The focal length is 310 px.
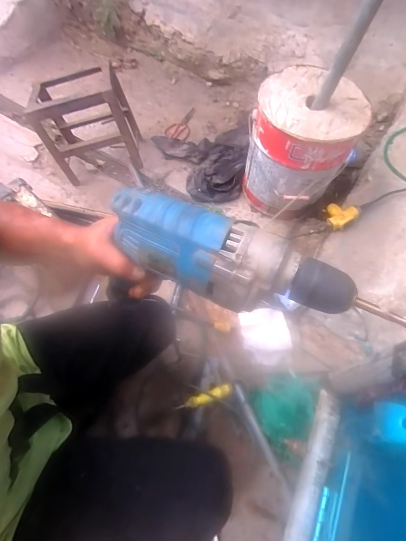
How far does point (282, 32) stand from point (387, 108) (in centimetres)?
52.0

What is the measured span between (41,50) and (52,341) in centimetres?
165.5

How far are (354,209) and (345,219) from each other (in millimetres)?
39

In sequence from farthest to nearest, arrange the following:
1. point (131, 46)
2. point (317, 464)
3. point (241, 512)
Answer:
1. point (131, 46)
2. point (241, 512)
3. point (317, 464)

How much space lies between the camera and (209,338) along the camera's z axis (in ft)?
2.795

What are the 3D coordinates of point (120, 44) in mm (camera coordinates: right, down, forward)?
(-427, -1169, 1587)

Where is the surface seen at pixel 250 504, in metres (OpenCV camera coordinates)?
(0.106, 0.522, 0.685)

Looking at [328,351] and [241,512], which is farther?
[328,351]

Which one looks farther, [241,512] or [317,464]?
[241,512]

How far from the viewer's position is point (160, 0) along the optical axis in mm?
1382

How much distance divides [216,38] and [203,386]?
135.6 cm

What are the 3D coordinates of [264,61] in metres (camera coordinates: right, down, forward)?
(0.258, -0.877, 1.286)

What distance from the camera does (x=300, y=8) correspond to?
3.985 feet

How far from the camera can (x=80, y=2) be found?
64.51 inches

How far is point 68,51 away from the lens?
1.652 metres

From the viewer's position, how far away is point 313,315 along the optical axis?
897mm

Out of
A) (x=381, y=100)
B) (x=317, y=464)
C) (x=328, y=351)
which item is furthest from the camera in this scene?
(x=381, y=100)

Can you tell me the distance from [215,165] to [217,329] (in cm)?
62.0

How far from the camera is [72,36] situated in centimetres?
173.1

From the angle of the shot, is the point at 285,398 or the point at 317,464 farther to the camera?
the point at 285,398

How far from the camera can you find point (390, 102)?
3.706ft

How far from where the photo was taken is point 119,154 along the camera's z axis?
1.252 m

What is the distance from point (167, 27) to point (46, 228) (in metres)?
1.410
